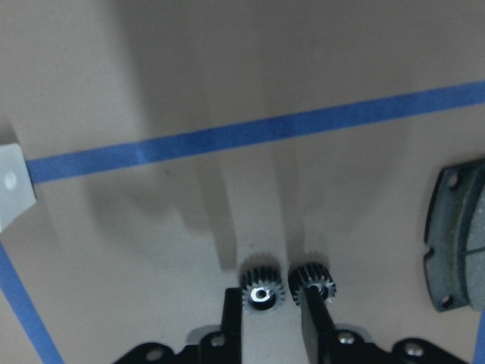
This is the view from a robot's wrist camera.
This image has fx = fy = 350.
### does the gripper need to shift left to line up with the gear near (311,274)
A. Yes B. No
B.

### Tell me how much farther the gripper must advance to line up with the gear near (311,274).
0.9 cm.

